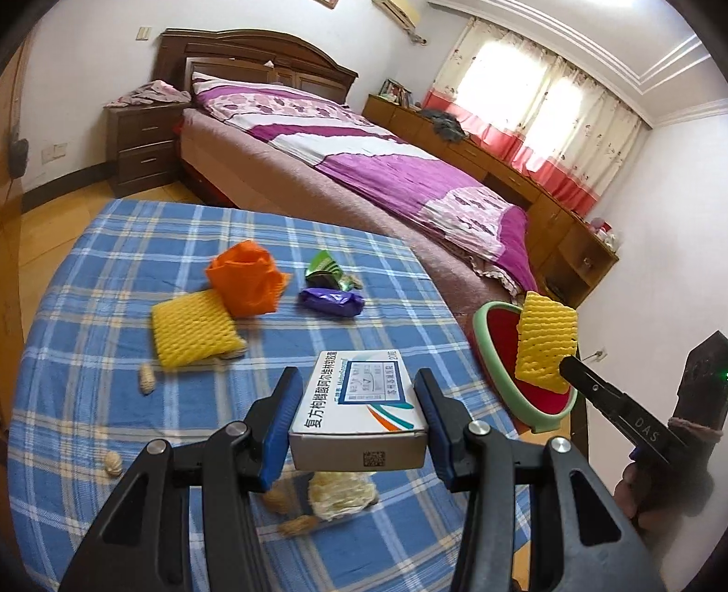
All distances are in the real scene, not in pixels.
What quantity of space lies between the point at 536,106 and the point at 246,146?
3.074 meters

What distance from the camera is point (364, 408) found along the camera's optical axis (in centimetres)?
10.0

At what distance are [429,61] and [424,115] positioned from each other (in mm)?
924

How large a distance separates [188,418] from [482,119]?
369.7 cm

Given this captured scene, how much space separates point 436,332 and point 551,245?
8.943 ft

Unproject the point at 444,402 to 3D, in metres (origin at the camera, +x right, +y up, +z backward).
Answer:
(0.028, -0.037, -0.092)

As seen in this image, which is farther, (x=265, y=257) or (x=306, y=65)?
(x=306, y=65)

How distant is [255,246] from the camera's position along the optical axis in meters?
0.249

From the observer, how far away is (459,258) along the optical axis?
0.845 m

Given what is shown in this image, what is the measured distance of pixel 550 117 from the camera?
7.227 feet

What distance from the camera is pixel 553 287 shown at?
2318mm

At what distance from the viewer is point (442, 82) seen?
263.8 centimetres

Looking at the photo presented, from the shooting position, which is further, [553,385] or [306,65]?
[306,65]

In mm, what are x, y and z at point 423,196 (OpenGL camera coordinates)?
(202, 340, -921)

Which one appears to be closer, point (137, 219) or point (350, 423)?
point (350, 423)

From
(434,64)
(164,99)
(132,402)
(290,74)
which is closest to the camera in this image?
(132,402)

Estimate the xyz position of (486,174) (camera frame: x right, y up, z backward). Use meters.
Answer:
(1.319, 1.321, -2.680)

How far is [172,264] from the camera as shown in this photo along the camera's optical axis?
28.6 centimetres

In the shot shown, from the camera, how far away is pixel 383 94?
2.944 m

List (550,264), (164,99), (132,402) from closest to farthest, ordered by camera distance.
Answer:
(132,402) < (164,99) < (550,264)

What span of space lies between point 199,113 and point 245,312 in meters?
1.558

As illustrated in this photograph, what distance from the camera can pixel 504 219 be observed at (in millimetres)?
1293

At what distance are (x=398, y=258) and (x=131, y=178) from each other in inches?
61.91
